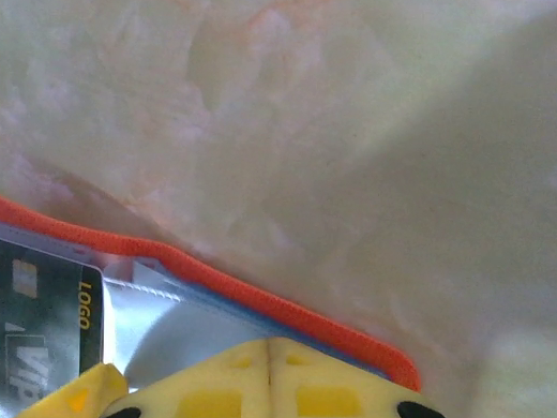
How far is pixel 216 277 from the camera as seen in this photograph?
10.7cm

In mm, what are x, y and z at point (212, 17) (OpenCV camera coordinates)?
(-15, -45, 95)

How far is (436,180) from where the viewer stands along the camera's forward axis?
79mm

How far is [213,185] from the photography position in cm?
10.4

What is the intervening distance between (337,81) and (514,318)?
0.055 metres

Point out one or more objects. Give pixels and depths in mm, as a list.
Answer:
- credit card (12, 336): 131 mm
- holder (269, 298): 101 mm

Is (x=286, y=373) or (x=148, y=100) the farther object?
(x=148, y=100)

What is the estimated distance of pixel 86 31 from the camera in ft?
0.381

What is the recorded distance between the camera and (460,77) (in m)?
0.074

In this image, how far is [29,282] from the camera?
122 millimetres

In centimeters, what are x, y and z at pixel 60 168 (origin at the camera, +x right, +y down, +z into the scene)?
(-7.2, -1.3, 13.3)

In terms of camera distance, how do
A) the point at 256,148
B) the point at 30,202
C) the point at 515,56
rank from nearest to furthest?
1. the point at 515,56
2. the point at 256,148
3. the point at 30,202

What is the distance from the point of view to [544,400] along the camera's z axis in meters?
0.078

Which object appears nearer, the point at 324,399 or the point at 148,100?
the point at 324,399

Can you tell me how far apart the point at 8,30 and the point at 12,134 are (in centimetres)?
3.5

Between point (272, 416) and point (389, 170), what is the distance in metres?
0.049

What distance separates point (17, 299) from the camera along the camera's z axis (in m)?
0.126

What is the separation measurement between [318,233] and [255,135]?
0.027 meters
